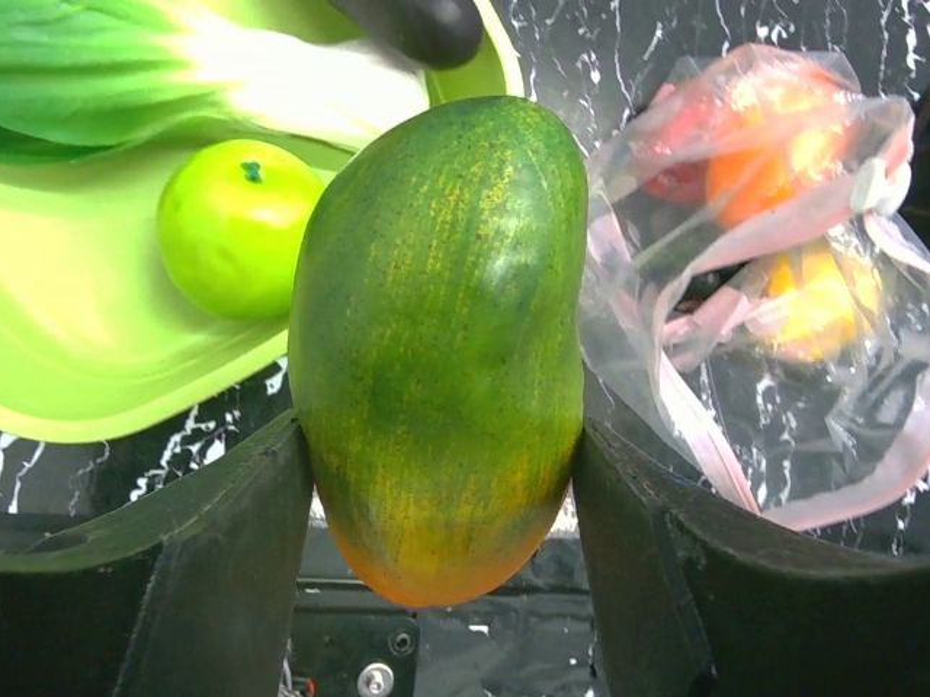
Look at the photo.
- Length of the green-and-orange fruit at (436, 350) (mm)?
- 104 mm
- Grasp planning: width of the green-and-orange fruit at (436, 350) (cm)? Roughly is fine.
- 6 cm
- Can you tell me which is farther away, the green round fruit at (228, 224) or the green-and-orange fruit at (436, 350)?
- the green round fruit
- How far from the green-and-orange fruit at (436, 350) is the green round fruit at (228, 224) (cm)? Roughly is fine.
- 17 cm
